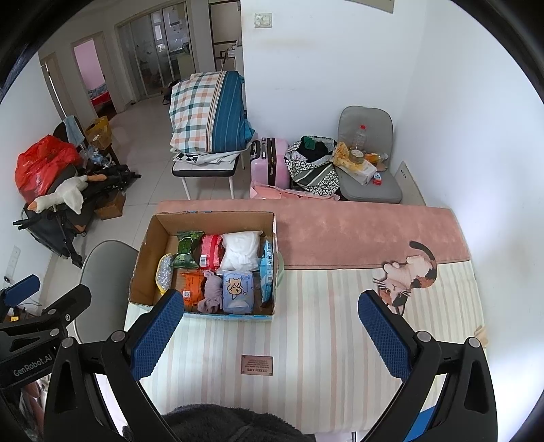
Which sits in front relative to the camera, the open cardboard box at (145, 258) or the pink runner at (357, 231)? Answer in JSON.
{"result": "open cardboard box"}
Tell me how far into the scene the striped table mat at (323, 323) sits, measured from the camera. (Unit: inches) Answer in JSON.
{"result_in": 18.3}
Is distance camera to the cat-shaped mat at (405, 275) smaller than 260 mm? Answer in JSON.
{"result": false}
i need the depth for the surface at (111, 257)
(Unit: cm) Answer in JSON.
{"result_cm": 48.6}
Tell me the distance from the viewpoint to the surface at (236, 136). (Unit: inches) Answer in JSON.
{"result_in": 44.0}
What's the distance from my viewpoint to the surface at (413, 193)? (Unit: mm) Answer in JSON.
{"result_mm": 963}
